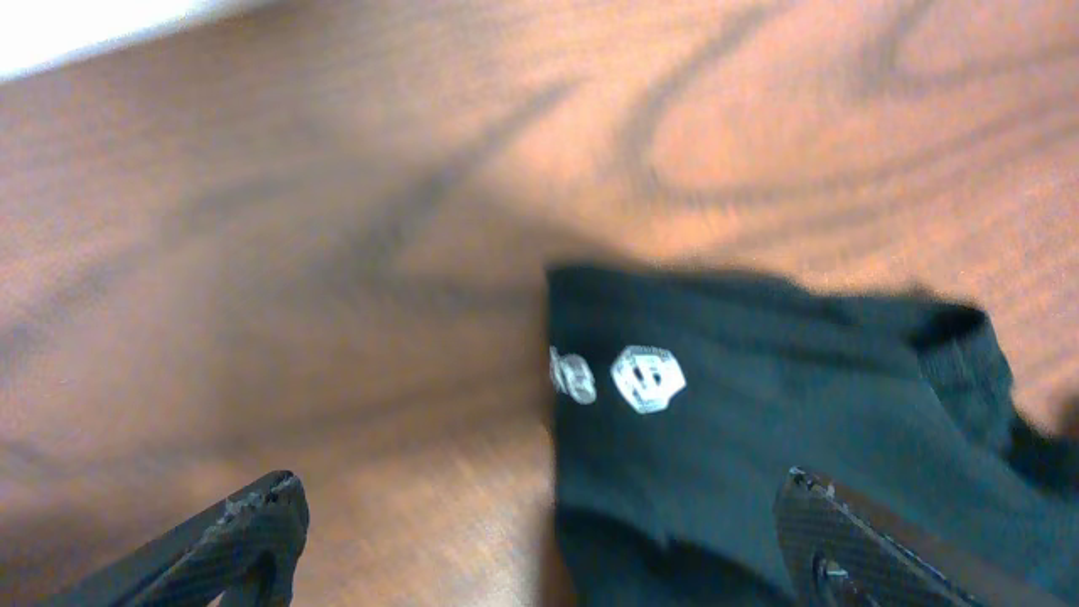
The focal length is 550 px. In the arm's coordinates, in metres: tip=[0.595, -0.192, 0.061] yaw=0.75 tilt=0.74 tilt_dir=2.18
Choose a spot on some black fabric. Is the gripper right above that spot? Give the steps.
Black fabric: at (848, 386)
Where the gripper would land: (511, 481)
Gap right in the image ≈ 0.105 m
Gap up in the image ≈ 0.029 m
Image right, in the arm's axes = (cos(yaw), sin(yaw)) = (cos(0.75), sin(0.75)) = (0.732, 0.682)
Image up, in the arm's axes = (-sin(yaw), cos(yaw)) = (-0.682, 0.732)
Move = gap right · image right + gap up · image up = 0.105 · (0.732, 0.682) + 0.029 · (-0.682, 0.732) = (0.057, 0.093) m
Goal = tip + move = (0.595, -0.192) + (0.057, 0.093) = (0.652, -0.099) m
Distance to move = √(0.057² + 0.093²) = 0.109 m
Lined up (within 0.02 m)? 0.109 ≥ 0.02, so no
